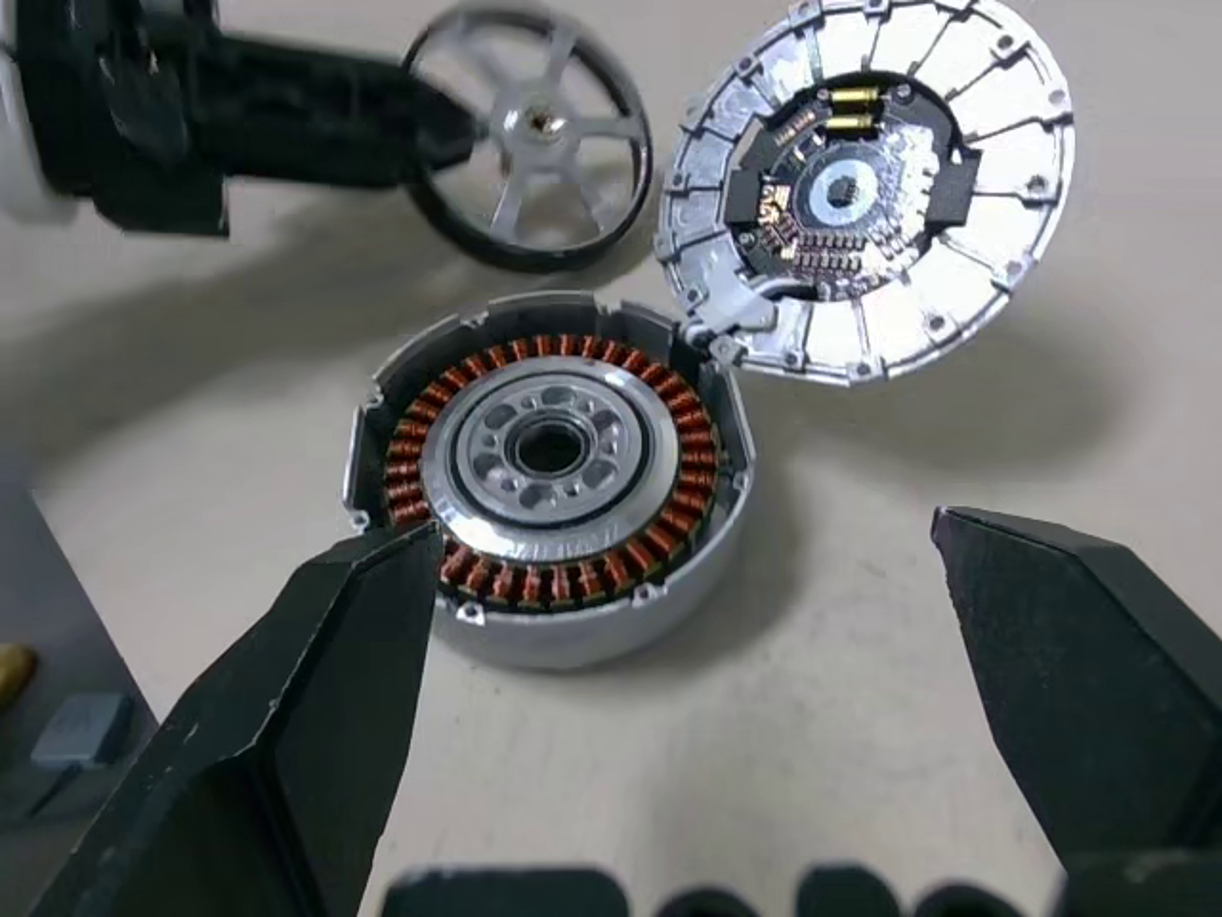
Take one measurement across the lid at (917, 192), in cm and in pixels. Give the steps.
Actual size ≈ 9.1 cm
Edge pixels: (665, 192), (1066, 192)
Size in the image = 1066 - 665 = 401 px
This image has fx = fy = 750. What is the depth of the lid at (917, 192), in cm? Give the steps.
Distance = focal length × actual size / size in the image = 750 × 9.1 / 401 = 17.0 cm
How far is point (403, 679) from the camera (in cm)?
8.5
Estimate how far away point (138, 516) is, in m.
0.194
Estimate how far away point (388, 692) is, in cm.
7.9
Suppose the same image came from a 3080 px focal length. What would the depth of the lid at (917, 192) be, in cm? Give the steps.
Distance = focal length × actual size / size in the image = 3080 × 9.1 / 401 = 69.9 cm
